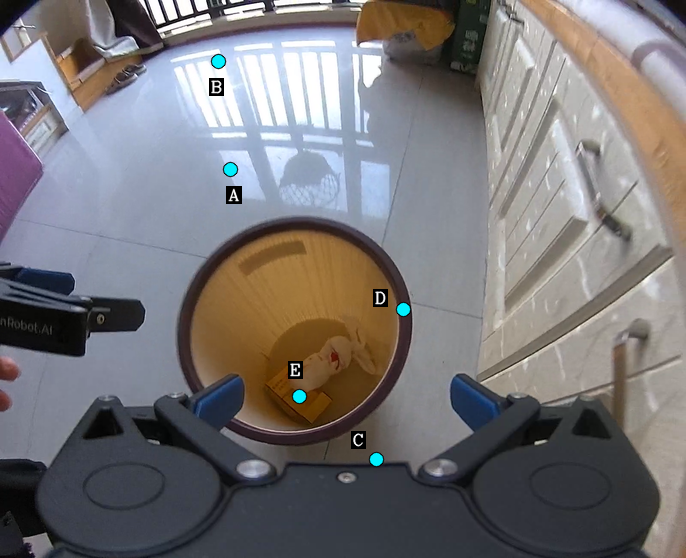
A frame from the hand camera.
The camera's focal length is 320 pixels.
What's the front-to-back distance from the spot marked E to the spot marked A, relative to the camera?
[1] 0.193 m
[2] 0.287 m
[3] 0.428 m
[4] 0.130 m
[2]
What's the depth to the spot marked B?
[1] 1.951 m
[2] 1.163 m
[2]
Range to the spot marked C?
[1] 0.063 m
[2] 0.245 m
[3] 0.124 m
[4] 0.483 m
[4]
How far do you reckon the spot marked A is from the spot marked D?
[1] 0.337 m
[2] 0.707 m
[2]
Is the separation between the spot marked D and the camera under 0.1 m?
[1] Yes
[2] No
[2]
